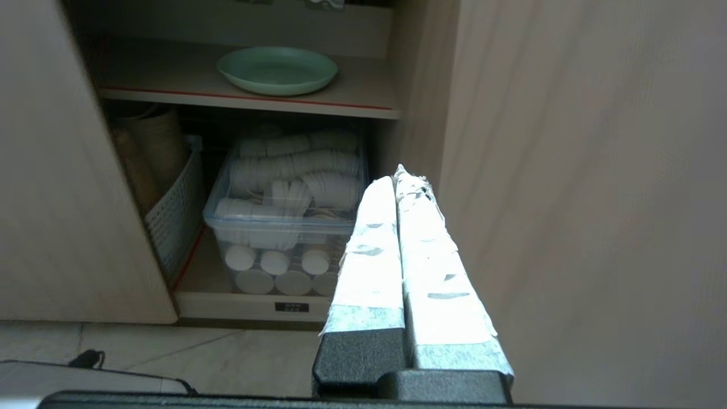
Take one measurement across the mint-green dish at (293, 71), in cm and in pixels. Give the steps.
Actual size ≈ 19.8 cm
Endpoints: (220, 71), (337, 71)
Size in pixels = 337 - 220 = 117 px
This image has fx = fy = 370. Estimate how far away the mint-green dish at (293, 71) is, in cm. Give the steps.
Depth = focal length * actual size / size in pixels = 370 * 19.8 / 117 = 62.6 cm
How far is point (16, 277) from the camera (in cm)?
65.4
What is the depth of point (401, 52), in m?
0.58
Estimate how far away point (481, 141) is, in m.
0.28
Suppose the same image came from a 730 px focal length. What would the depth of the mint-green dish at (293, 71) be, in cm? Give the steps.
Depth = focal length * actual size / size in pixels = 730 * 19.8 / 117 = 123.5 cm
